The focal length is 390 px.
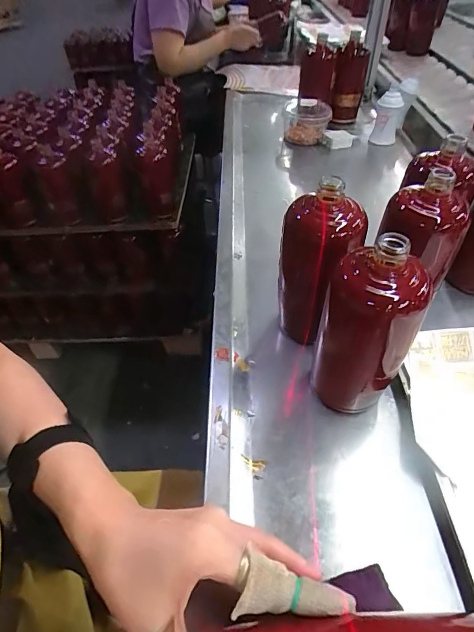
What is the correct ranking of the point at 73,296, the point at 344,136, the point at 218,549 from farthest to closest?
the point at 73,296
the point at 344,136
the point at 218,549

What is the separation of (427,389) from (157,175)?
0.79m

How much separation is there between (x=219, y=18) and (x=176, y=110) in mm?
1397

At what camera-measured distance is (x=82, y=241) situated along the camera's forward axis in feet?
3.63

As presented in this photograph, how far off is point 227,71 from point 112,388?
1.11 m

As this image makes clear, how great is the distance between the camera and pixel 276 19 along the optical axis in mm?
1425

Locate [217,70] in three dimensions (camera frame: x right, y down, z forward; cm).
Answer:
(-6.5, -81.1, 129.2)

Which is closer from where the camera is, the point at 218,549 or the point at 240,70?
the point at 218,549

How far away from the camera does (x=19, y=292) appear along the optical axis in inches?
45.77

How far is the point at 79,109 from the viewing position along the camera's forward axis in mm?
1126

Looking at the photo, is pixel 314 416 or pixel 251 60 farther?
pixel 251 60

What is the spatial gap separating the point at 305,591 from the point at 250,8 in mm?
2043

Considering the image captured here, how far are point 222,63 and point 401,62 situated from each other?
0.62 metres

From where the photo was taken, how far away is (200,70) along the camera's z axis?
1359 millimetres

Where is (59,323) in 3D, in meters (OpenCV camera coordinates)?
(-0.554, 0.025, 1.223)

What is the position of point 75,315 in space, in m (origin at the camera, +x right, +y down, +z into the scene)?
(-0.503, -0.003, 1.218)

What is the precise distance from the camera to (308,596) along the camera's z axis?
0.711ft

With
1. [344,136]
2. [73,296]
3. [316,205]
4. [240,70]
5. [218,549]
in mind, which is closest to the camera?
[218,549]

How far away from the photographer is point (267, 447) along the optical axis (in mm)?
388

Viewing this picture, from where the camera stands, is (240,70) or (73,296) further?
(240,70)

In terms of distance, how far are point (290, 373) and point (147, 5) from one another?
1331mm

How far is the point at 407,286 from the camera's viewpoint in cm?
30.7

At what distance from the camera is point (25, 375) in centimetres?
37.0
